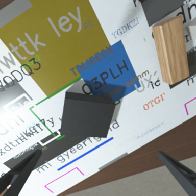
Q: What's the distance to the block at pixel column 171, row 49 from the camera position?
a) 37.9 cm b) 134.7 cm c) 71.5 cm d) 20.1 cm
A: d
Q: How far away does pixel column 174, row 88 sit from the point where this was shot?
a) 25.5 cm b) 44.5 cm
A: a
Q: Assess if pixel column 43, row 31 is at a larger distance from the camera than pixel column 3, row 110.
a) No b) Yes
A: a
Q: Measure pixel column 59, row 55 to the block at pixel column 171, row 49, straight line.
a) 16.1 cm b) 3.7 cm c) 1.8 cm d) 7.7 cm
A: a
Q: Check: the box at pixel column 86, row 115 nearer than 40 cm to camera?
a) Yes b) No
A: a
